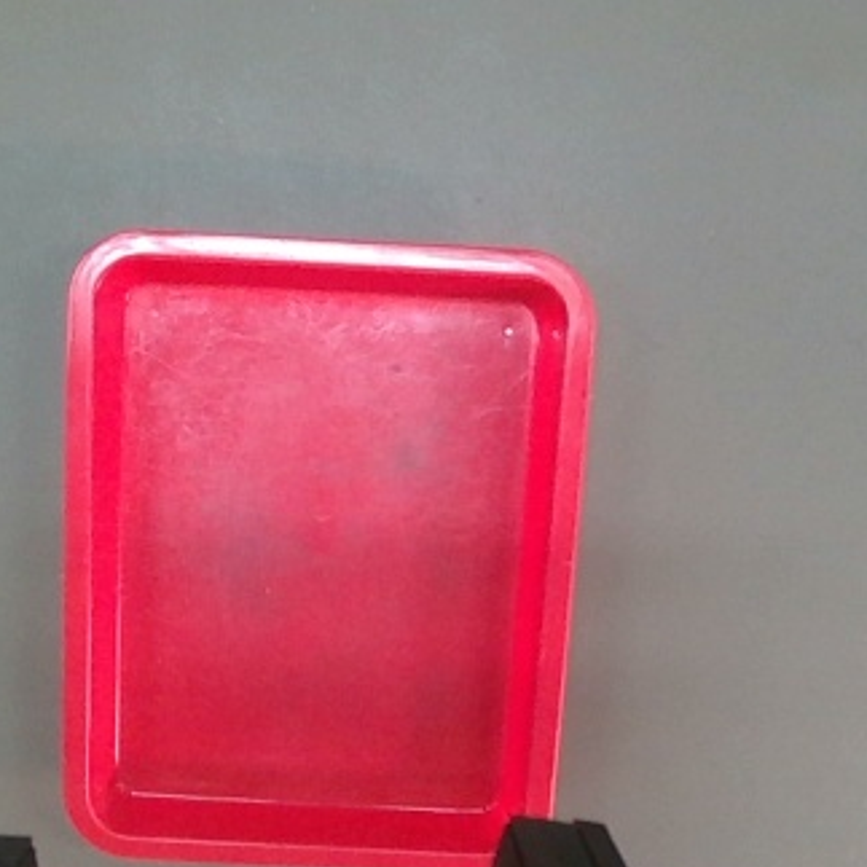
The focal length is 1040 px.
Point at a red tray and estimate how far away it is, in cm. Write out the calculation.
Position in the image: (326, 438)
Endpoints: (305, 866), (334, 244)
Apparent size = √((334 - 305)² + (866 - 244)²) = 623 px
Physical size ≈ 33.1 cm
Distance = focal length × physical size / apparent size = 1040 × 33.1 / 623 = 55.3 cm
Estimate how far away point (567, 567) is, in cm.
53.9
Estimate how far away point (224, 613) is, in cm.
57.1
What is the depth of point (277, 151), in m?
0.537
